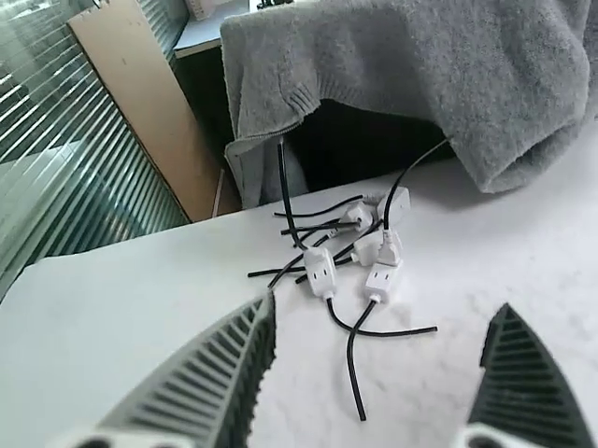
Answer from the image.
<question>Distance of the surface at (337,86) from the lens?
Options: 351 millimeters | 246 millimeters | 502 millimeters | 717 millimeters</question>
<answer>502 millimeters</answer>
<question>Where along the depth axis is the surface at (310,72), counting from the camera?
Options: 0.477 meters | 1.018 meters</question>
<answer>0.477 meters</answer>
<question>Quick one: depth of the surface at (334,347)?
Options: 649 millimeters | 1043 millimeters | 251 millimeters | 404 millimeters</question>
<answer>404 millimeters</answer>
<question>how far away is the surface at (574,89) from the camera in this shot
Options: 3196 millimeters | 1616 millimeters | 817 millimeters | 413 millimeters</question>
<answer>413 millimeters</answer>
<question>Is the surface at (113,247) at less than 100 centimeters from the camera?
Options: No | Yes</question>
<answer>Yes</answer>
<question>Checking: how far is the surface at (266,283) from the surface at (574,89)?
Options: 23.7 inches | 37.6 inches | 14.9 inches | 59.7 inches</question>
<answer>14.9 inches</answer>
